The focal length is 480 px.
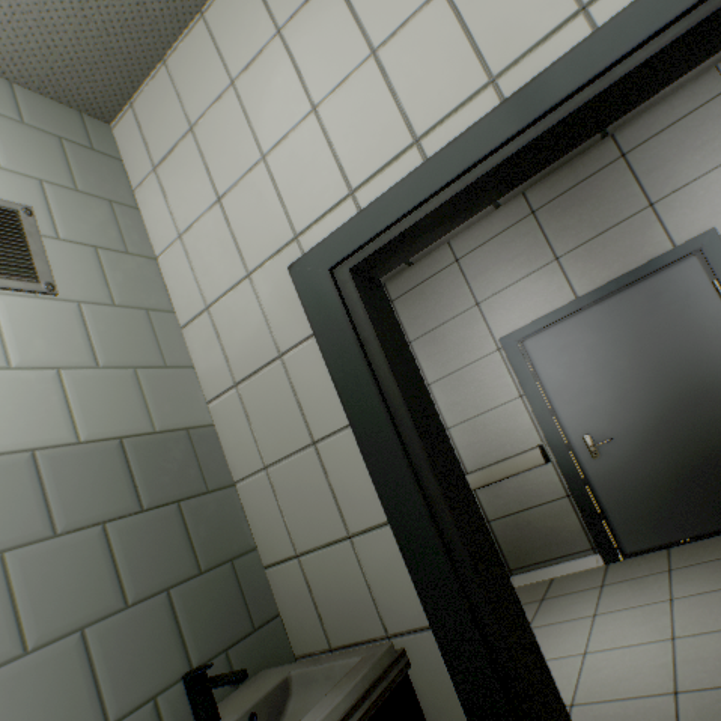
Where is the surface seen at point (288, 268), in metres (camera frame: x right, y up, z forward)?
(-0.24, 0.31, 1.69)

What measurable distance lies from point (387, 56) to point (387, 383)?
39.0 inches

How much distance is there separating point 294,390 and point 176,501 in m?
0.54

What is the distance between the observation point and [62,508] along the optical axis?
138 cm

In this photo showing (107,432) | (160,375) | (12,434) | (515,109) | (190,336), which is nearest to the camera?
(515,109)

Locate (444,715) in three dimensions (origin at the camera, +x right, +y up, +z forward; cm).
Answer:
(26, -107, 139)

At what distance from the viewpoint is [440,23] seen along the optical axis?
1.42 metres

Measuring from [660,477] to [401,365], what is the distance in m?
3.32

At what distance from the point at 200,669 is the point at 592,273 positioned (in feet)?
13.2

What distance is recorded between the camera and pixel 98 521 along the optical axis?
143 cm

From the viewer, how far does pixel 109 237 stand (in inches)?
77.3

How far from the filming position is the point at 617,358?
12.9ft

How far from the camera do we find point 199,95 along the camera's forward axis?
196 centimetres

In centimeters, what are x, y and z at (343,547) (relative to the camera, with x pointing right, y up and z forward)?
(-5, -63, 159)

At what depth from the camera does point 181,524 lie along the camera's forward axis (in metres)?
1.62

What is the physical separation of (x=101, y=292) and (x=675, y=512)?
4213 mm

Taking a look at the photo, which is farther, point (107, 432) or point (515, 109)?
point (107, 432)

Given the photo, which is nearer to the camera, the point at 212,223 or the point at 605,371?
the point at 212,223

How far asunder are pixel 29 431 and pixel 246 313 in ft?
2.48

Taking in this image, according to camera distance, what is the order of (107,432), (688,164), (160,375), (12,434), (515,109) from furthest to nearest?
(688,164), (160,375), (107,432), (12,434), (515,109)

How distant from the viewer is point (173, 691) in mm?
1357

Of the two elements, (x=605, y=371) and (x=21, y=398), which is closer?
(x=21, y=398)

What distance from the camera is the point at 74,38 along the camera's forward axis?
1.89 meters
